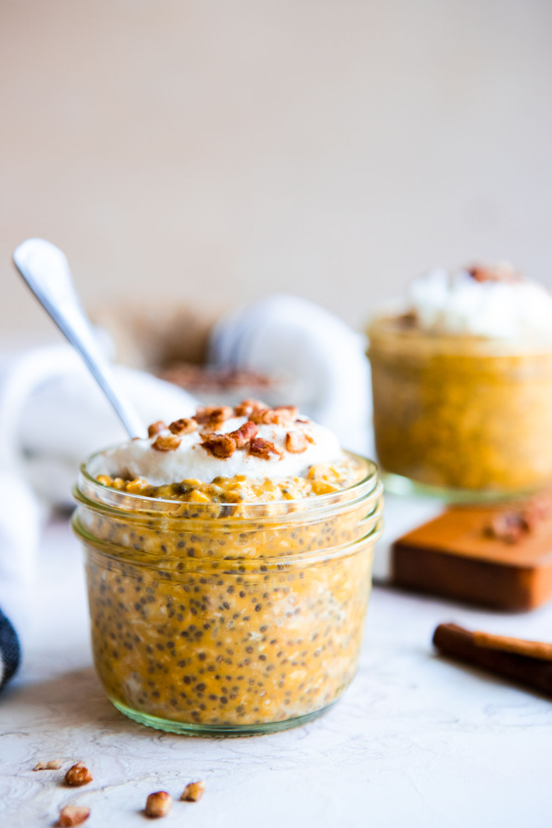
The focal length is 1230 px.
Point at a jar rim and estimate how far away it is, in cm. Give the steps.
Location: (235, 561)
Opposite edges: (83, 544), (379, 539)
Size in pixels = √((379 − 83)² + (544 − 539)²) = 296 px
True size ≈ 8.1 cm
Distance = focal length × true size ÷ size in pixels = 1230 × 8.1 ÷ 296 = 33.7 cm
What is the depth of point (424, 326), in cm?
51.7
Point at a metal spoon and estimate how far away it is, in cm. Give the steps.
Location: (71, 318)
Opposite edges: (26, 240), (139, 435)
Size in pixels = √((139 − 26)² + (435 − 240)²) = 225 px
True size ≈ 7.1 cm
Distance = focal length × true size ÷ size in pixels = 1230 × 7.1 ÷ 225 = 38.8 cm
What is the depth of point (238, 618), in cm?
33.5
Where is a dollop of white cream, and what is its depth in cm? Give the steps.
Location: (211, 465)
Opposite edges: (89, 470), (340, 448)
Size in pixels = √((340 − 89)² + (470 − 448)²) = 252 px
True size ≈ 7.2 cm
Distance = focal length × true size ÷ size in pixels = 1230 × 7.2 ÷ 252 = 35.1 cm
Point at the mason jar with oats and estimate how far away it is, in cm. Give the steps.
Location: (227, 569)
Opposite edges: (202, 733), (254, 400)
Size in pixels = √((254 − 202)² + (733 − 400)²) = 337 px
True size ≈ 9.4 cm
Distance = focal length × true size ÷ size in pixels = 1230 × 9.4 ÷ 337 = 34.3 cm
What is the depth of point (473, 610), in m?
0.44
